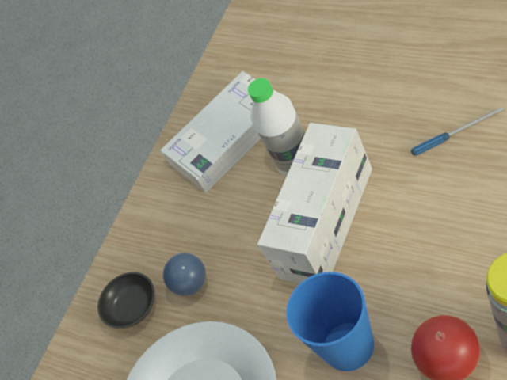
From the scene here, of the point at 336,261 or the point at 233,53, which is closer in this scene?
the point at 336,261

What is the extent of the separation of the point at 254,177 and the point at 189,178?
0.10 metres

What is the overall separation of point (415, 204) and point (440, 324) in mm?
215

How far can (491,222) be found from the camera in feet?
3.64

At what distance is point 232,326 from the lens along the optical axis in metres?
1.13

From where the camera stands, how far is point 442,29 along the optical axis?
1.30m

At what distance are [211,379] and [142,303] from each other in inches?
6.22

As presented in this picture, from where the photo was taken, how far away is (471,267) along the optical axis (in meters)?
1.09

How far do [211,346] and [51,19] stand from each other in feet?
6.85

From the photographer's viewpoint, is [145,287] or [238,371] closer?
[238,371]

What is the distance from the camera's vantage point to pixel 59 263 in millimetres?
2394

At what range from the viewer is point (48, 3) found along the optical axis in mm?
3032

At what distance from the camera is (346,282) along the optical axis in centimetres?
102.0

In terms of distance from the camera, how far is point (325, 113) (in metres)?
1.29

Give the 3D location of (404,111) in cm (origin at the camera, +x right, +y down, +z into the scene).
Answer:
(20.8, -10.9, 124.7)

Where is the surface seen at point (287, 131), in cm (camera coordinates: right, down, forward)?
(4.4, -7.5, 117.0)

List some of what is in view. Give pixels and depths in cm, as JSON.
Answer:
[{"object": "bowl", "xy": [126, 300], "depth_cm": 122.1}, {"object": "ball", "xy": [184, 274], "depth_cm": 115.5}]

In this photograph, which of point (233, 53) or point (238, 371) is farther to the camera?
point (233, 53)
